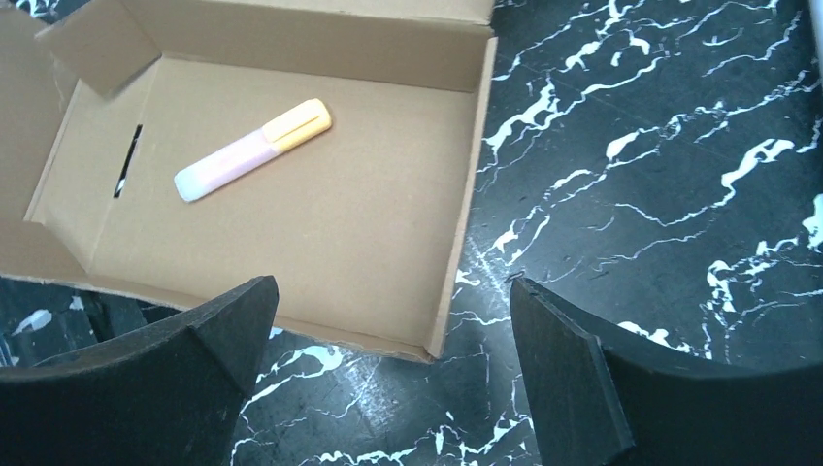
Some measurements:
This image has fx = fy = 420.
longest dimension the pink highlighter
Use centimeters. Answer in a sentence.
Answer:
Lengthwise, the pink highlighter comes in at around 12.0 centimetres.
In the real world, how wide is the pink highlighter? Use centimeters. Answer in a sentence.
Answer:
Side to side, the width of the pink highlighter is about 2.3 centimetres.
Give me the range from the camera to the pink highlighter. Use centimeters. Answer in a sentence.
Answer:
The distance from the camera to the pink highlighter is 29.2 centimetres.
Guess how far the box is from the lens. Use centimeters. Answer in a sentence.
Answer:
The distance between the lens and the box is 28.8 centimetres.
